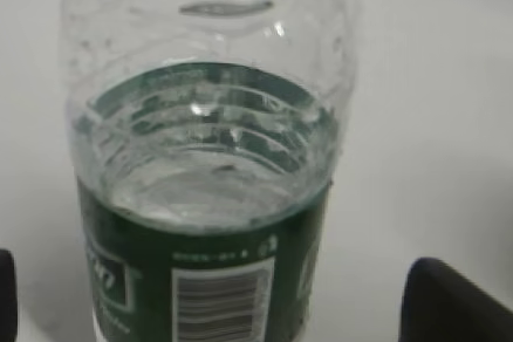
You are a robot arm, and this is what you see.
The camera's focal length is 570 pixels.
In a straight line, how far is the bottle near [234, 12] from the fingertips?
That's about 266 mm.
